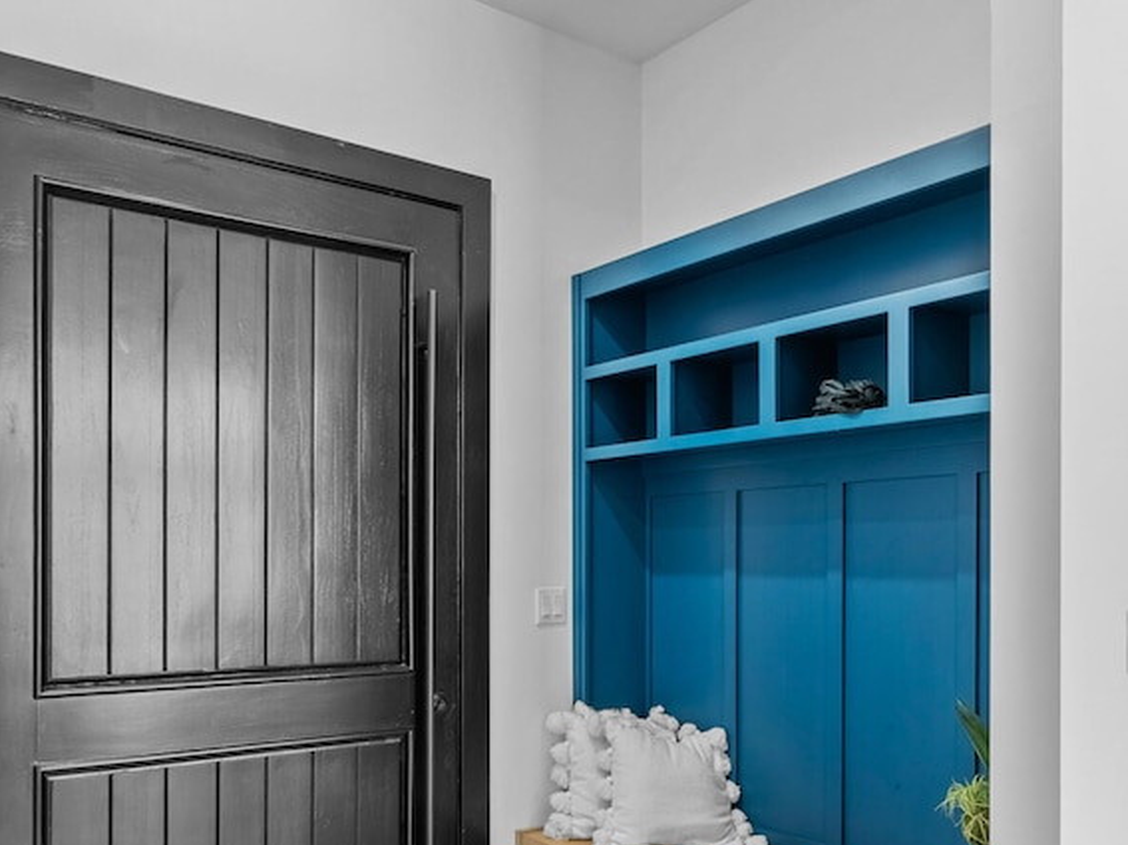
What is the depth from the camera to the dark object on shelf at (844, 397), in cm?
226.2
